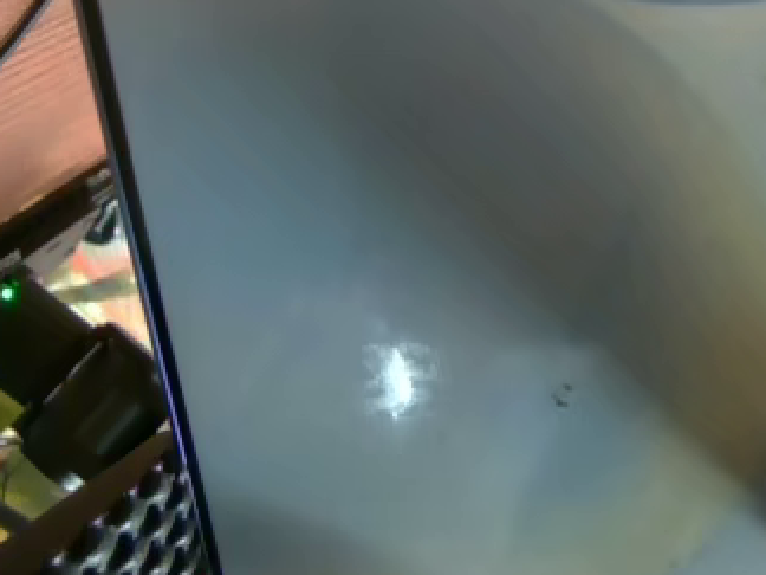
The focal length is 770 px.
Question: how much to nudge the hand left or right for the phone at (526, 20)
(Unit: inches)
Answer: Right: 0.2 inches

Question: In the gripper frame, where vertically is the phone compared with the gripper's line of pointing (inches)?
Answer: Up: 2.3 inches

